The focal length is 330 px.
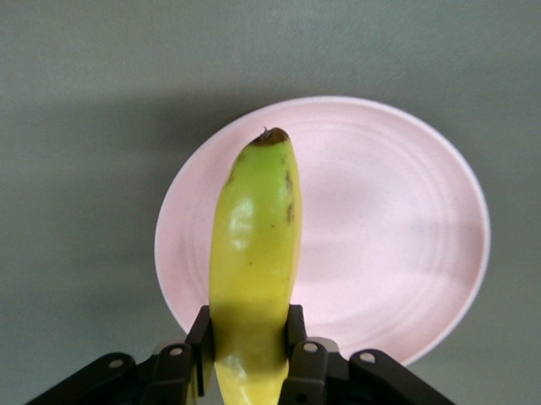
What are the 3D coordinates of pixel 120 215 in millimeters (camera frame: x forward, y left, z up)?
(215, 100, -8)

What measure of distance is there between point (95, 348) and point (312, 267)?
0.186 metres

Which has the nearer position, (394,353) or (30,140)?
(30,140)

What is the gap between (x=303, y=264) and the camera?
8.67 inches

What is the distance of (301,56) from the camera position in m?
0.177

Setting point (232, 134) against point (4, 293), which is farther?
point (4, 293)

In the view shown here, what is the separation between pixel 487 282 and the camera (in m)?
0.227

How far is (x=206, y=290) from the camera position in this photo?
0.223 meters

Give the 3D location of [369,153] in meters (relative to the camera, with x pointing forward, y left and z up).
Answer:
(0.190, -0.056, 0.029)

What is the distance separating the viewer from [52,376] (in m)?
0.270

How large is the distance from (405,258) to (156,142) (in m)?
0.174

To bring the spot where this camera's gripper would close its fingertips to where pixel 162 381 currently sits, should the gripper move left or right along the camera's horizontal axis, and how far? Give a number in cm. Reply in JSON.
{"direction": "left", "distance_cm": 2.1}

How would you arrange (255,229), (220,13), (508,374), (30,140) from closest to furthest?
(255,229) → (220,13) → (30,140) → (508,374)

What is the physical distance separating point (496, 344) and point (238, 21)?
28.8 centimetres

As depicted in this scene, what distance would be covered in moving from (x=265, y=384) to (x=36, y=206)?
187 mm

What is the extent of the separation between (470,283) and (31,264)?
0.293 meters

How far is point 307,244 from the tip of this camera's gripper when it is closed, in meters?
0.070

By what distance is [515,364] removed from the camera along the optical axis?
0.832 feet

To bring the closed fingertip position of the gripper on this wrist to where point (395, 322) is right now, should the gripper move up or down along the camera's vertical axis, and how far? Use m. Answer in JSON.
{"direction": "down", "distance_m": 0.024}

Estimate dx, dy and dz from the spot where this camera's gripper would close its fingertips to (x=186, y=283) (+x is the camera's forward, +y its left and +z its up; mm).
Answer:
(54, 47, 6)

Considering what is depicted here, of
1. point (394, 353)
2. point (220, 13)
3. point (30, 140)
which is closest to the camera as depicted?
point (220, 13)

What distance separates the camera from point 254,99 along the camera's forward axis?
186 mm

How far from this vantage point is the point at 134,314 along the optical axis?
24.5 cm

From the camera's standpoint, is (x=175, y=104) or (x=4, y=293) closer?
(x=175, y=104)

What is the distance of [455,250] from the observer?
0.201 metres

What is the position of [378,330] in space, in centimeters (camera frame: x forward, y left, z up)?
(23.2, -7.5, -9.0)

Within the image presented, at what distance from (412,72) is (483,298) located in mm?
167
